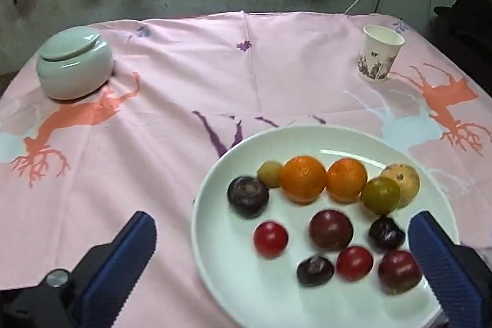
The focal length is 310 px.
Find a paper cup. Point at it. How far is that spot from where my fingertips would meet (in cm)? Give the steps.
Where the fingertips would meet: pixel (279, 205), depth ≈ 13.1 cm
Paper cup: pixel (381, 43), depth ≈ 46.5 cm
Ahead = object depth - fingertip depth = 46.5 - 13.1 = 33.4 cm
Right of the fingertips ≈ 15.9 cm
Down from the fingertips ≈ -16.2 cm
Total distance = √(ahead² + right² + down²) = √(33.4² + 15.9² + (-16.2)²) = 40.4 cm
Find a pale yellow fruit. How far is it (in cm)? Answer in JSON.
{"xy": [404, 174], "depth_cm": 31.2}
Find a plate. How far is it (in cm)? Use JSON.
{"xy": [338, 319], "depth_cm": 22.2}
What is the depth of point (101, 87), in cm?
44.8
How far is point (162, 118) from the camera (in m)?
0.404
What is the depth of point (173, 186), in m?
0.313
